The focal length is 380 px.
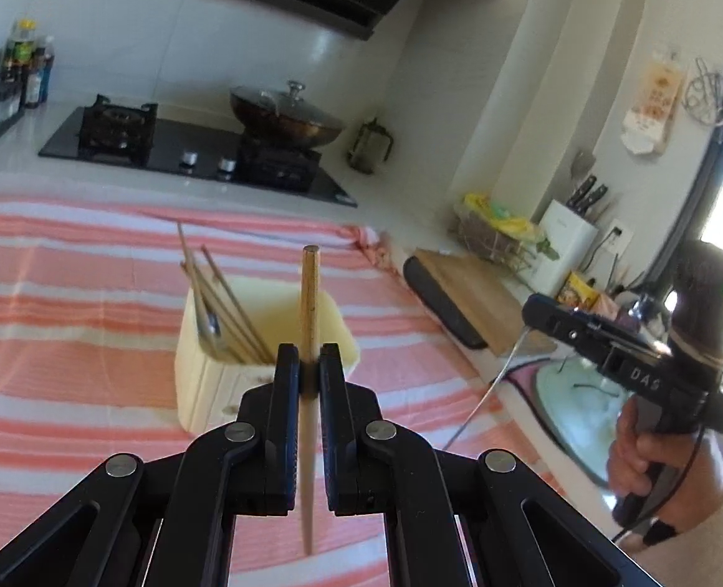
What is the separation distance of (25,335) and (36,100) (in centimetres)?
82.0

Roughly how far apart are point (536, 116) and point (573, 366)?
732 mm

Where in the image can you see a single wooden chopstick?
(310, 294)

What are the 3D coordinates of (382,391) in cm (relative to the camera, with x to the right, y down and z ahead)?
(3.2, 13.8, 53.4)

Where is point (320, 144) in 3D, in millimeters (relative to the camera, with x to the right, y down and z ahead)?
(-98, -381, 930)

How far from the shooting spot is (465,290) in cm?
75.4

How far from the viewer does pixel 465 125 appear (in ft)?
3.233

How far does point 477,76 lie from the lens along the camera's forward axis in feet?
3.080

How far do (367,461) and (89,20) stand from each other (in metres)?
1.253

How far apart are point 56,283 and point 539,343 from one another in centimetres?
82.4

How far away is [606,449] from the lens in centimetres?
51.3

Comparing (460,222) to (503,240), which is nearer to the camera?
(503,240)

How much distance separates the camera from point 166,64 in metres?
0.890

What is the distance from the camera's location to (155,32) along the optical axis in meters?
0.810

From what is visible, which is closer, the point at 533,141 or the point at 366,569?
the point at 366,569

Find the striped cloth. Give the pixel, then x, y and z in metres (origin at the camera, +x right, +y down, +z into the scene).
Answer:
(14, 343), at (-0.382, 0.069, 0.299)

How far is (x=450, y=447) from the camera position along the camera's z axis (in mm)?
498

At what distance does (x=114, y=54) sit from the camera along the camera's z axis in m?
0.787

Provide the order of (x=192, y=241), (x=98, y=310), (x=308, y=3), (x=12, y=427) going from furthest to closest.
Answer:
(x=308, y=3) → (x=192, y=241) → (x=98, y=310) → (x=12, y=427)
